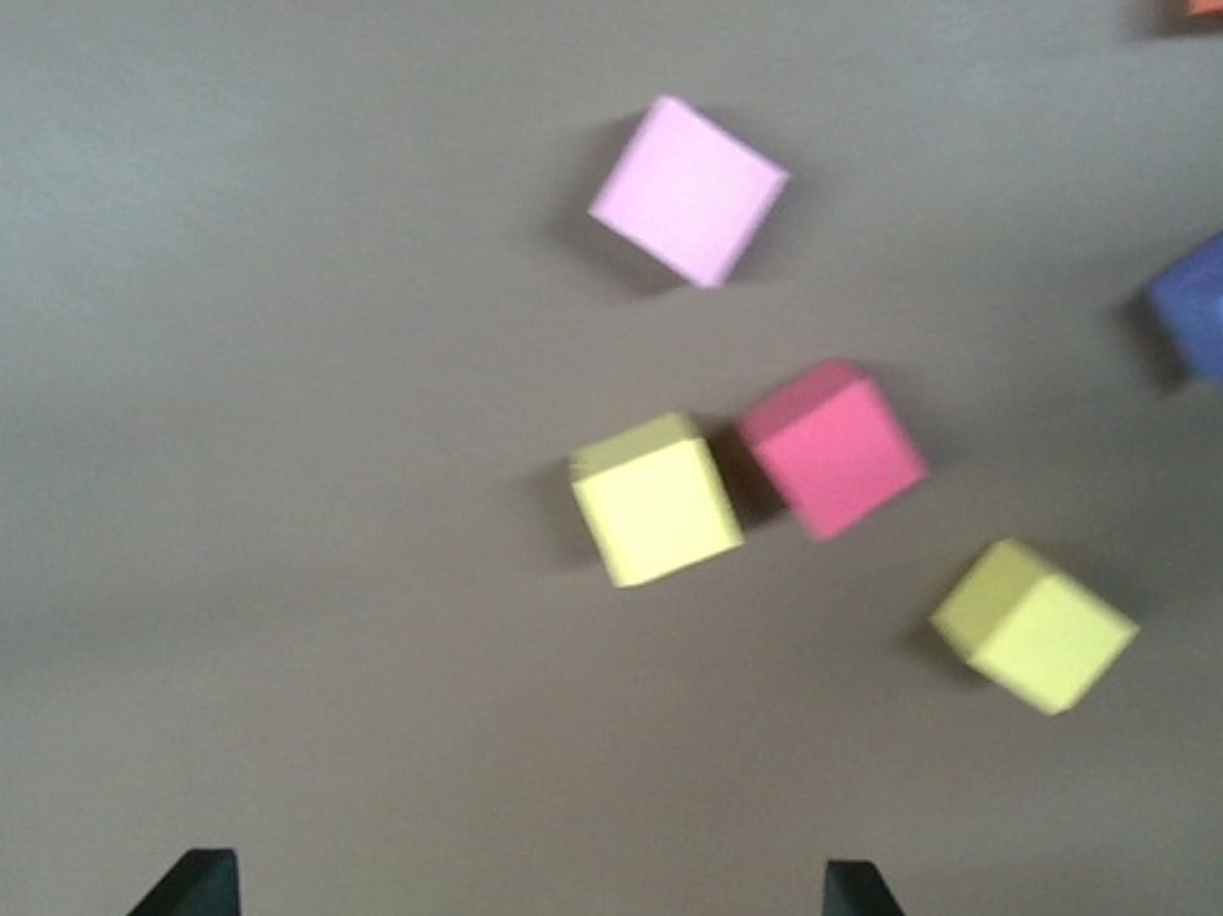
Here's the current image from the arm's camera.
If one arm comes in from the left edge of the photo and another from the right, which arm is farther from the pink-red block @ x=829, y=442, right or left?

Left

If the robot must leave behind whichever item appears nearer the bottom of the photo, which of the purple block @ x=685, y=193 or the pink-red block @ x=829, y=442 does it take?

The purple block

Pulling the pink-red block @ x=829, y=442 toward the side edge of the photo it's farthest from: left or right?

Left

